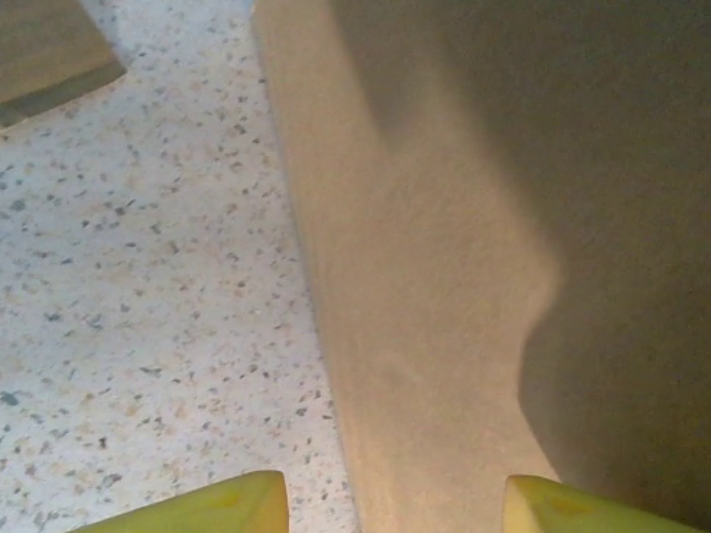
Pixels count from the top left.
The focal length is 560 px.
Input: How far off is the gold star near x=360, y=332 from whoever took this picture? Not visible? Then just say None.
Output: None
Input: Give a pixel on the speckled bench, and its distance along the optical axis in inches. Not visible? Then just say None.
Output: x=113, y=314, 7.3 inches
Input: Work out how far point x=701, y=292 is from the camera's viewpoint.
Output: 2.9 inches
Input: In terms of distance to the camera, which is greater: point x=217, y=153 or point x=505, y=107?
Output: Point x=217, y=153
